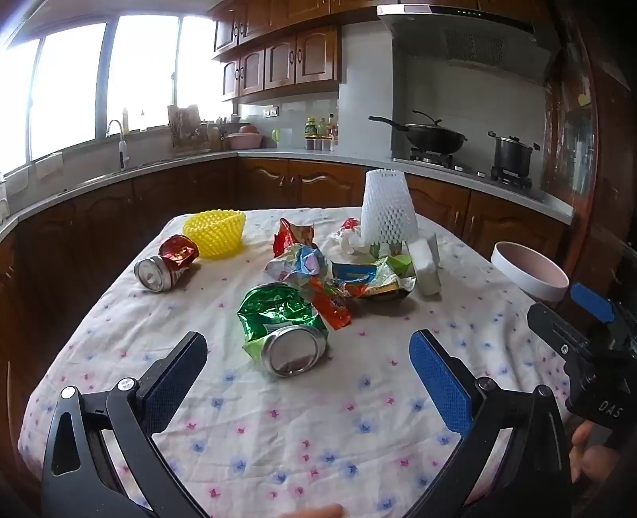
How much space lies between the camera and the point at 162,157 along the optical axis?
4.621ft

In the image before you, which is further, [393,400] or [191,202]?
[191,202]

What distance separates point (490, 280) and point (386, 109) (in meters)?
1.15

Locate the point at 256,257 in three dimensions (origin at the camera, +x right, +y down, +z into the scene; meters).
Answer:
(-0.080, -0.007, 0.386)

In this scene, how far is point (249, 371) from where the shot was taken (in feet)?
0.65

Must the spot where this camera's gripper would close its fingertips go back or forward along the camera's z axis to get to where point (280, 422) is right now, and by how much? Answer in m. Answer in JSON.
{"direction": "forward", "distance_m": 0.025}

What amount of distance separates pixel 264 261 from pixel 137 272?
193mm

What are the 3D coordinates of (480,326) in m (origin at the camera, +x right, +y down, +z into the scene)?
(0.210, 0.078, 0.236)

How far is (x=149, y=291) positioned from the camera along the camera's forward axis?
29.1cm

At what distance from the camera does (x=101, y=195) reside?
2.848 feet

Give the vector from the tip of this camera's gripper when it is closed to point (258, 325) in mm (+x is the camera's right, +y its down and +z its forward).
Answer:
(-43, 22, 82)

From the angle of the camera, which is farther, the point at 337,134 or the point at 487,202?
the point at 337,134

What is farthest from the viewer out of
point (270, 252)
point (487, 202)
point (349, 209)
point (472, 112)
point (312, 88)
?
point (312, 88)

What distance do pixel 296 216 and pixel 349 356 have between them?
404 mm

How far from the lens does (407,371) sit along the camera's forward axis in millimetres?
196

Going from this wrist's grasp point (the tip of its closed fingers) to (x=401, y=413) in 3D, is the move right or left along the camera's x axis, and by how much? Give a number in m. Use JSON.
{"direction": "right", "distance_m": 0.075}

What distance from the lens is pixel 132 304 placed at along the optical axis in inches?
10.48

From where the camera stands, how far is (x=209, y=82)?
164.2 centimetres

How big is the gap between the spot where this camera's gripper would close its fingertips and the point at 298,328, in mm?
63

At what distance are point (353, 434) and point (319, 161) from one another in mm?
1171

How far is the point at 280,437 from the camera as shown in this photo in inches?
5.67

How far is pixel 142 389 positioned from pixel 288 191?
1332mm

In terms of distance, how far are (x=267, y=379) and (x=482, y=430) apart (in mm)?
178

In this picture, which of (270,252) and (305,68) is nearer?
(270,252)

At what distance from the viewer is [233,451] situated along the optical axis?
0.429 ft

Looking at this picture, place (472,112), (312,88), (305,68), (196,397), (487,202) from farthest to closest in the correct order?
(312,88) > (305,68) > (472,112) > (487,202) > (196,397)

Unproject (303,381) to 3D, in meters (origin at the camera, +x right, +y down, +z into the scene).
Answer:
(-0.002, 0.101, 0.192)
